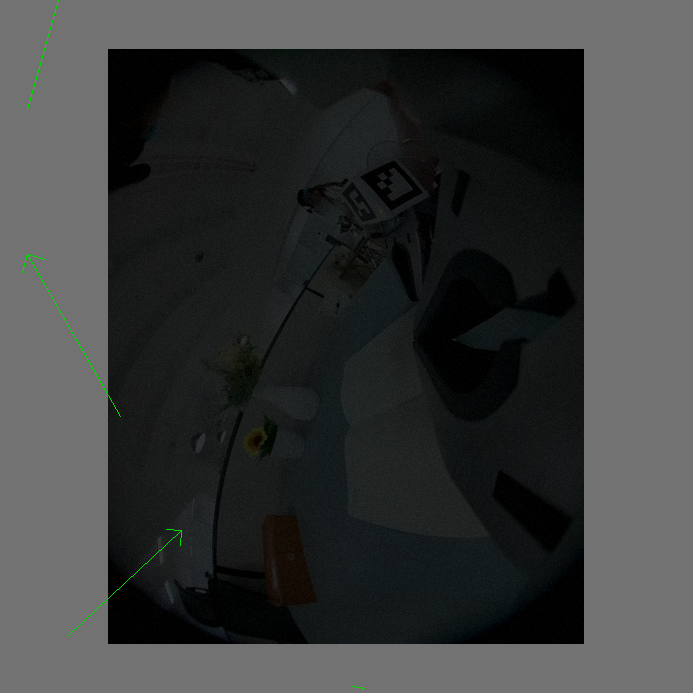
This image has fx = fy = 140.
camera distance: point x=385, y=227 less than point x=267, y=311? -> yep
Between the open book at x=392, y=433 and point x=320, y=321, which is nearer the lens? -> the open book at x=392, y=433
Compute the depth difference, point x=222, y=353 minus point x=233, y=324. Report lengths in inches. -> -148.5 inches
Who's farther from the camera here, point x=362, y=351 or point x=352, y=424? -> point x=362, y=351
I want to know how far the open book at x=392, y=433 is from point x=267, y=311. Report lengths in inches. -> 202.2 inches
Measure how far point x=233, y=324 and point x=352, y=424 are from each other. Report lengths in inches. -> 219.3 inches
